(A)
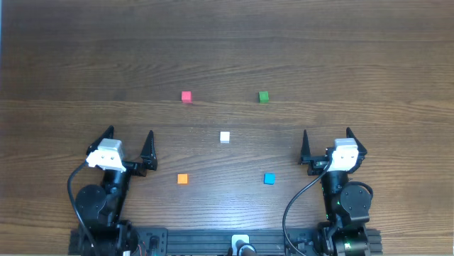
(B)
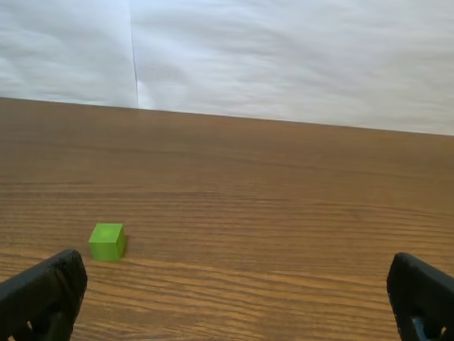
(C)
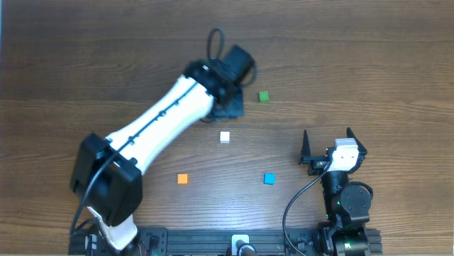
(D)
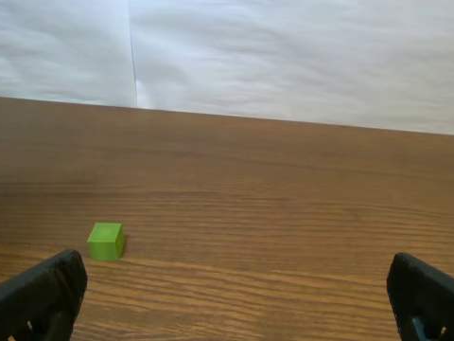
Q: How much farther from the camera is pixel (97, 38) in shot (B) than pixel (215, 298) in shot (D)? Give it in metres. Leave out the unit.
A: 0.302
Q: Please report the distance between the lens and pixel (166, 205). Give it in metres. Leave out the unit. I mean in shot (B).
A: 0.392
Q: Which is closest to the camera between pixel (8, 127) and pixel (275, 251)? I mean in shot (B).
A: pixel (275, 251)
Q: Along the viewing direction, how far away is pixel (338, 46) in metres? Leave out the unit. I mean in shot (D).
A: 0.551
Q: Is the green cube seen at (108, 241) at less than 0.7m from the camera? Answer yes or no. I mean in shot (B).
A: yes
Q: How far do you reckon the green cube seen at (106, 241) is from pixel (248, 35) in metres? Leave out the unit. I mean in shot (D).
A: 0.429
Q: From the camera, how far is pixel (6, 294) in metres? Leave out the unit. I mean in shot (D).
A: 0.072
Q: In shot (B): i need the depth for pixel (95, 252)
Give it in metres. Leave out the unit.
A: 0.308
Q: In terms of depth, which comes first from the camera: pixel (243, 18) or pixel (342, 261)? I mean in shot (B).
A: pixel (342, 261)
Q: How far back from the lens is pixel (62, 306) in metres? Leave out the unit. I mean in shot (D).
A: 0.088
